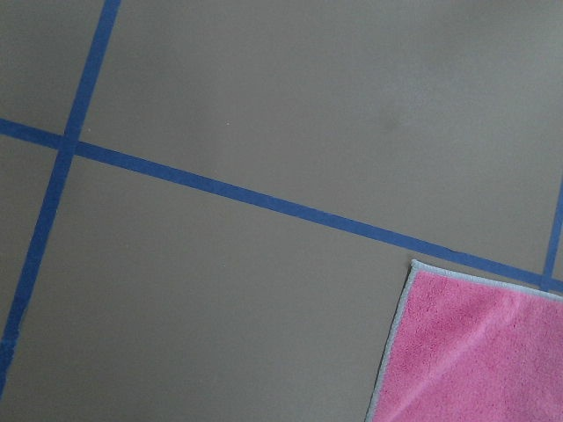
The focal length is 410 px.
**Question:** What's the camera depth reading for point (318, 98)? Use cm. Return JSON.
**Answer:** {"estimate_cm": 31.5}

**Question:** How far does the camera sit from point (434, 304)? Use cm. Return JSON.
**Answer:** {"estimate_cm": 33.5}

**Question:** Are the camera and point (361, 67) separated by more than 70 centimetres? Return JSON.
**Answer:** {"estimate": false}

